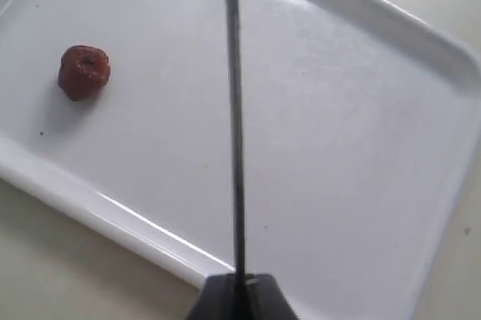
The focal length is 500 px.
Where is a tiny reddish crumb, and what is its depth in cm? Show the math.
Location: (85, 70)
Edge pixels: (79, 100), (89, 46)
Apparent size = √((89 - 79)² + (100 - 46)²) = 55 px
Real size ≈ 2.7 cm
Depth = focal length × real size / apparent size = 500 × 2.7 / 55 = 24.5 cm
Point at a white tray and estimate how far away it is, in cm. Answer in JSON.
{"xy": [366, 105], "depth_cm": 28.1}
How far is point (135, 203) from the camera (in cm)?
24.4
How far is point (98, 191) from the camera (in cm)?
24.2
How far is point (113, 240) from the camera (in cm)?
24.1
